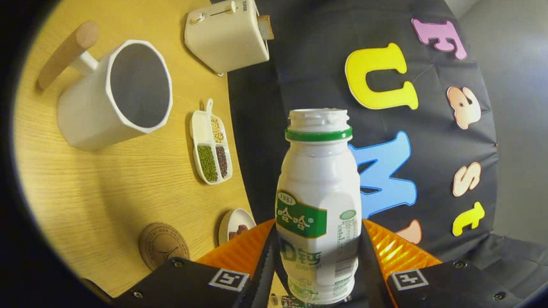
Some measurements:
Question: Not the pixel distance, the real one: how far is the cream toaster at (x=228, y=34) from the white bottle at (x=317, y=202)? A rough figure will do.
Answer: approximately 51 centimetres

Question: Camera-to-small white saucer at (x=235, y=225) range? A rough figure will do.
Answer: approximately 49 centimetres

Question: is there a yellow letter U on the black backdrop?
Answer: Yes, there's a yellow U on it.

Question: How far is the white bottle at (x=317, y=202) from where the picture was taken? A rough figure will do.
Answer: approximately 10 centimetres

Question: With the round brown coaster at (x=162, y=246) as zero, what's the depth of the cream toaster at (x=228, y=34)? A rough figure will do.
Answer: approximately 20 centimetres

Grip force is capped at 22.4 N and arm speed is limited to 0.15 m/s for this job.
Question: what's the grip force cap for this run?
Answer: The grip force cap is 22.4 N.

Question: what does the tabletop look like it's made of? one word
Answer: Wood

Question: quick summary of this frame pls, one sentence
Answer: A gripper with orange fingers holds a white bottle with a green label near a table with a toaster, a white pot and small dishes, with colorful letters on a black backdrop behind.

